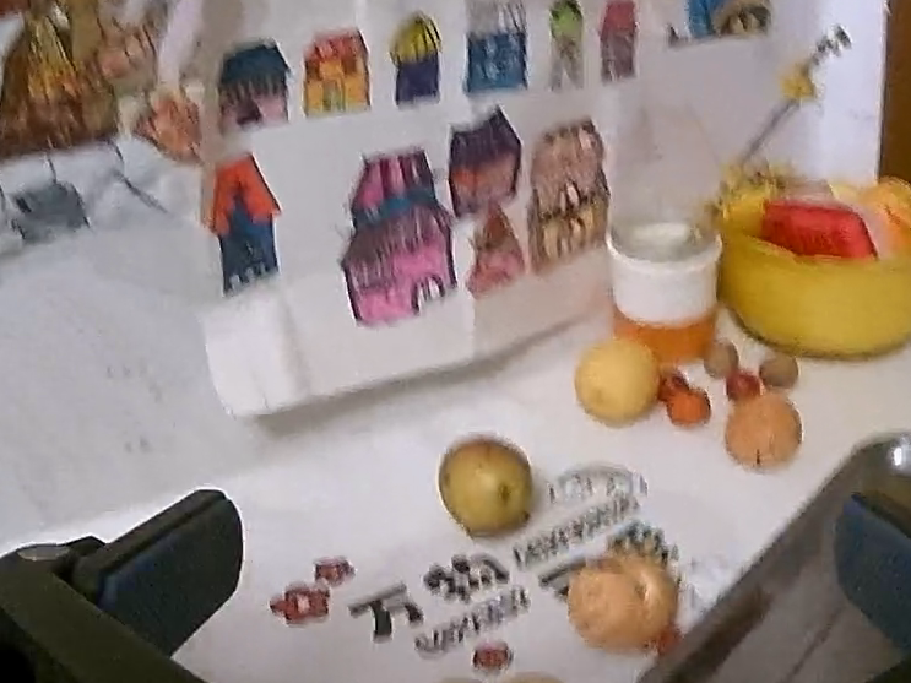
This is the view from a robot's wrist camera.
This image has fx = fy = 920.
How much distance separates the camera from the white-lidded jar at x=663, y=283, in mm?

650 millimeters

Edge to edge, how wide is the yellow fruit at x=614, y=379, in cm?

5.6 centimeters

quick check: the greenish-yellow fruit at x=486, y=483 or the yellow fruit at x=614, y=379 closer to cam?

the greenish-yellow fruit

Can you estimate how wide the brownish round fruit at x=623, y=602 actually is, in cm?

5.1 centimeters

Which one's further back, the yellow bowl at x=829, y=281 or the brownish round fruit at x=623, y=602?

the yellow bowl

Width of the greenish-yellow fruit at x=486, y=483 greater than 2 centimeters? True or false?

true

